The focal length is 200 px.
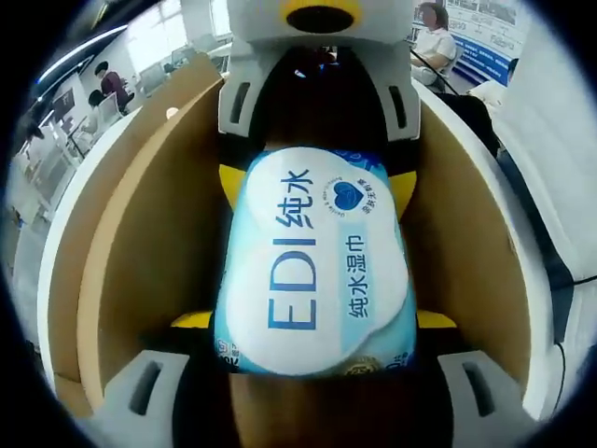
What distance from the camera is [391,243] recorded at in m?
0.078

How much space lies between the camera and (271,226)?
0.268 ft

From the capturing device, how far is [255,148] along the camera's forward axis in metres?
0.111

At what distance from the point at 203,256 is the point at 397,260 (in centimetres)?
11.1

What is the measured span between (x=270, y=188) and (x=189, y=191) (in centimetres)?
5.3

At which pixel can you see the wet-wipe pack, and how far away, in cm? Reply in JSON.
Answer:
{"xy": [312, 271], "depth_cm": 7.2}

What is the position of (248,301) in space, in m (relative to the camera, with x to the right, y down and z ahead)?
(-0.024, 0.029, 0.070)

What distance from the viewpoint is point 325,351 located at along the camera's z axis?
0.058 meters

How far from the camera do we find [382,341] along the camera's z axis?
62 mm

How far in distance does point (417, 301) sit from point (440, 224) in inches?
2.22

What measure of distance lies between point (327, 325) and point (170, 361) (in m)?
0.060

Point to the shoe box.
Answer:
(140, 243)

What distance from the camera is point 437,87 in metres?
1.021

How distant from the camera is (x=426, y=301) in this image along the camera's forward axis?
10.4cm

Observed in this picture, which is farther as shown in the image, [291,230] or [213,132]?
[213,132]

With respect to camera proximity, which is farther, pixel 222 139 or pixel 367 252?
pixel 222 139

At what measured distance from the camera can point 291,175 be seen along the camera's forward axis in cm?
9.5

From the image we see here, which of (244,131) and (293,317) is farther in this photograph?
(244,131)

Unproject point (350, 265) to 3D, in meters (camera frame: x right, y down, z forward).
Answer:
(0.016, 0.015, 0.073)
